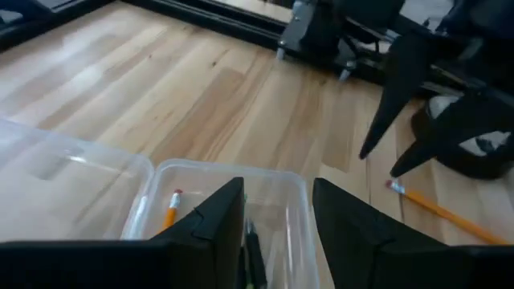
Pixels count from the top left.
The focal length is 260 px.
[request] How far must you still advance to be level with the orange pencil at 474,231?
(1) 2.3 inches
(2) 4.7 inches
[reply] (2) 4.7 inches
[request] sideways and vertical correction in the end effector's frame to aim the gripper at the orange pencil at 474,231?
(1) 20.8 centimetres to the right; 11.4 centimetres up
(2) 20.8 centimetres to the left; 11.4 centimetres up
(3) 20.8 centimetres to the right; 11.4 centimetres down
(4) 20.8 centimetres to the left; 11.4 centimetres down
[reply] (3) 20.8 centimetres to the right; 11.4 centimetres down
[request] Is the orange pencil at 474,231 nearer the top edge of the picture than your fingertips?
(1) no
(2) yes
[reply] (1) no
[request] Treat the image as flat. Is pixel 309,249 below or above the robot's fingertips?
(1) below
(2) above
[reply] (1) below
